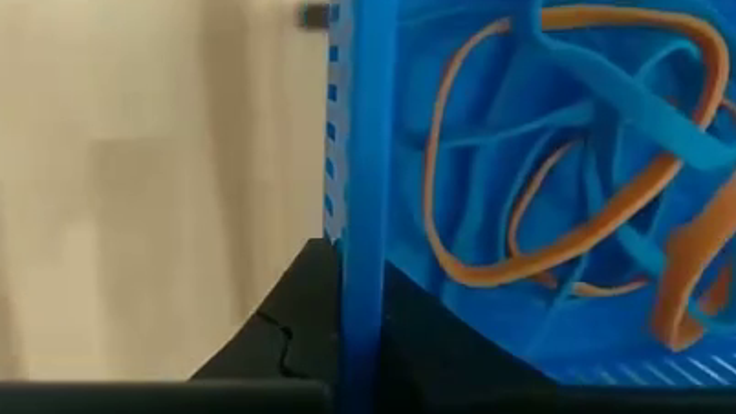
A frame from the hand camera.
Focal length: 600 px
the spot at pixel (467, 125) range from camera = 17.8 centimetres
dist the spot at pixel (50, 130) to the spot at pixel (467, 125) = 20.7 centimetres
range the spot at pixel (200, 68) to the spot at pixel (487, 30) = 19.0 centimetres
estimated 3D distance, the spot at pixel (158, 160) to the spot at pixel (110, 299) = 8.0 centimetres
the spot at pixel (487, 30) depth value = 17.3 centimetres
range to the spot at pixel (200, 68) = 31.3 centimetres
